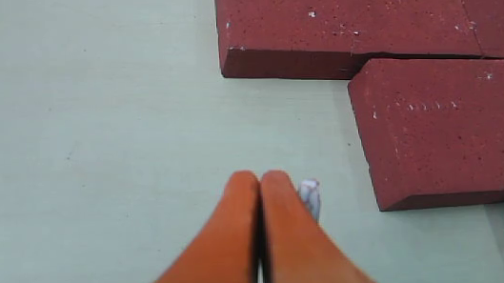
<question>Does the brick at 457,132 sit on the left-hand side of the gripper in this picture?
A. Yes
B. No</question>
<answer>B</answer>
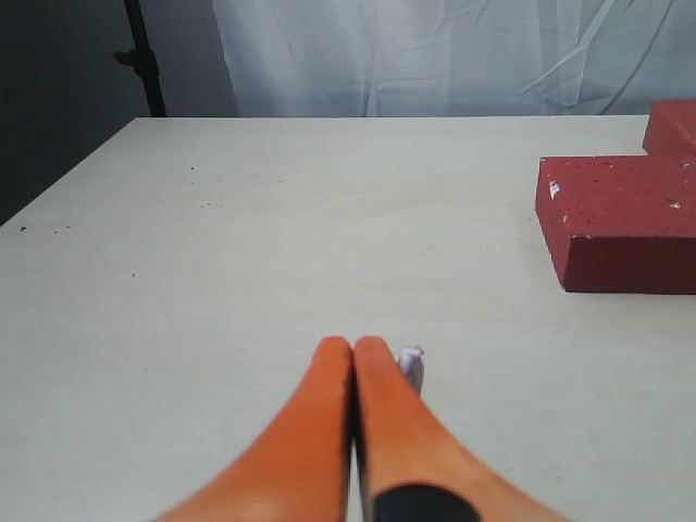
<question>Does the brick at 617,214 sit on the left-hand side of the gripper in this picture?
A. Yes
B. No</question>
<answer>B</answer>
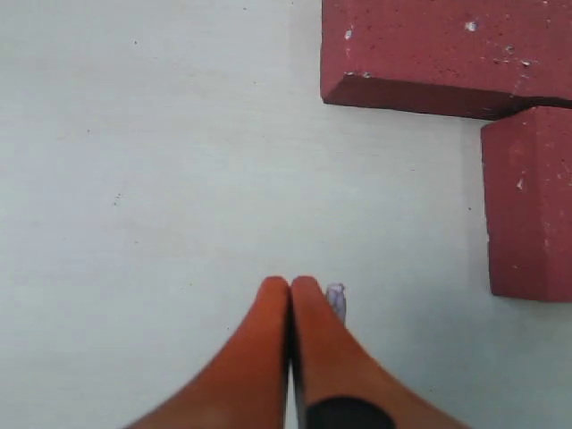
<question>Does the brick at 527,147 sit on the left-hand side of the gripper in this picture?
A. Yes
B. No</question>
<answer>B</answer>
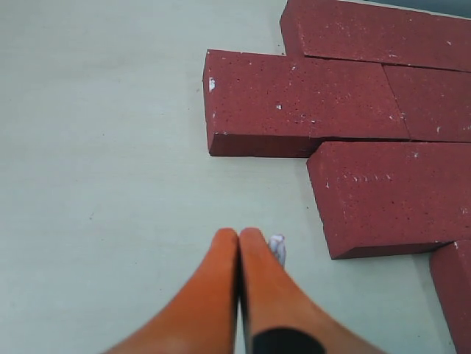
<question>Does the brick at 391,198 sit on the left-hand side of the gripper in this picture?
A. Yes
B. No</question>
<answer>B</answer>
